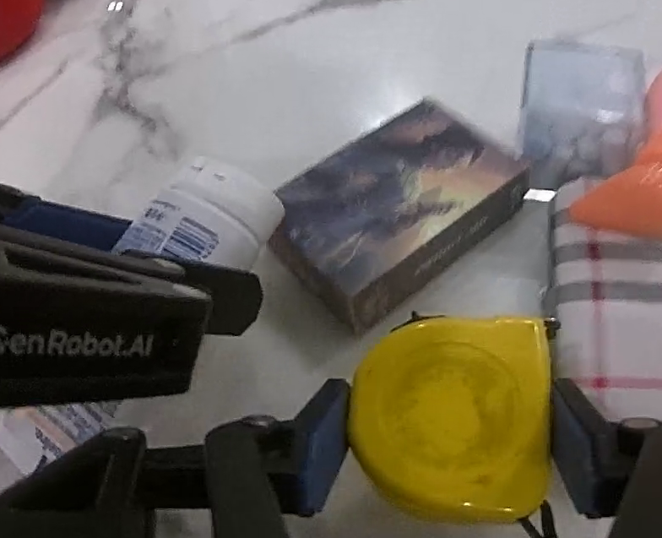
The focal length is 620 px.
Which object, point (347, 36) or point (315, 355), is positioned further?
point (347, 36)

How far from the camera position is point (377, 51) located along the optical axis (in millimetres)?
272

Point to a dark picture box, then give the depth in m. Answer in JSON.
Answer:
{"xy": [394, 216], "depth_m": 0.198}

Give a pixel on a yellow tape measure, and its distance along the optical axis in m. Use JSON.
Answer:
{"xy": [453, 419], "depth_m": 0.115}

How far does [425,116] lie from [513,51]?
0.251 ft

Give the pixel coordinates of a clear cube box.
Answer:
[580, 115]

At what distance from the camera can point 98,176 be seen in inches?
9.88

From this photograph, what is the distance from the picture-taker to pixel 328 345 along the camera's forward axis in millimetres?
195

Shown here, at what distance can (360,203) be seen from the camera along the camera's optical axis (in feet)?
0.666

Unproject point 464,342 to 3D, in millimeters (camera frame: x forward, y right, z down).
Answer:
(119, 27, 15)

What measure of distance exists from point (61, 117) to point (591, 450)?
284 mm

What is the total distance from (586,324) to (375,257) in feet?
0.222

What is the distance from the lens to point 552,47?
209 millimetres

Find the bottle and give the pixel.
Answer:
(208, 208)

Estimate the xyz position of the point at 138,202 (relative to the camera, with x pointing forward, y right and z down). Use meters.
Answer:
(0.238, -0.079, -0.026)

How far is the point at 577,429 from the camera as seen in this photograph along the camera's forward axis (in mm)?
95

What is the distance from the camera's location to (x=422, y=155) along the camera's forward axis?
21.1cm

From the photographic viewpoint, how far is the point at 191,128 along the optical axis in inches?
10.20

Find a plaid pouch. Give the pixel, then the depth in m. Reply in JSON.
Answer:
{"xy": [639, 317], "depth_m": 0.162}

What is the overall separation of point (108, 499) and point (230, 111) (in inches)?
8.47

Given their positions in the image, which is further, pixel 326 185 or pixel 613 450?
pixel 326 185

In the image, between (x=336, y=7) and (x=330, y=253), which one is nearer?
(x=330, y=253)
